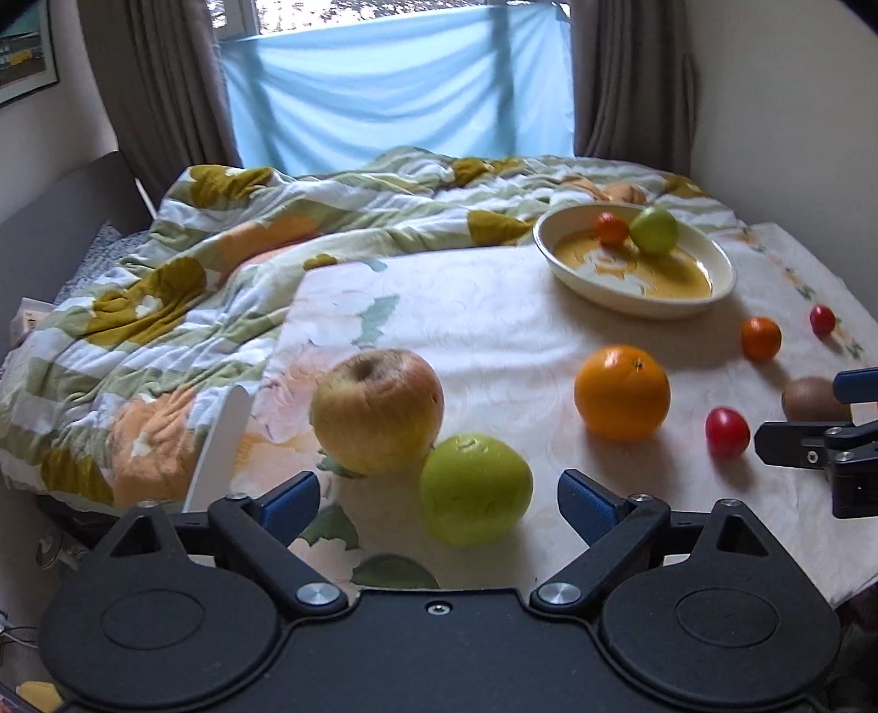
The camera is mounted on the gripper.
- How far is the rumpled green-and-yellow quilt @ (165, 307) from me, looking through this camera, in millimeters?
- 736 mm
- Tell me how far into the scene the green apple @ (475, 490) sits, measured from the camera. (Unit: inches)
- 6.6 in
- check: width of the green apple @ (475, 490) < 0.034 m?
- Nope
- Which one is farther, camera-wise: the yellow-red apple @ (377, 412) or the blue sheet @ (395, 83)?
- The blue sheet
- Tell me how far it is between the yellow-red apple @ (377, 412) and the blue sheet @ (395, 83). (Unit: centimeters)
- 146.9 cm
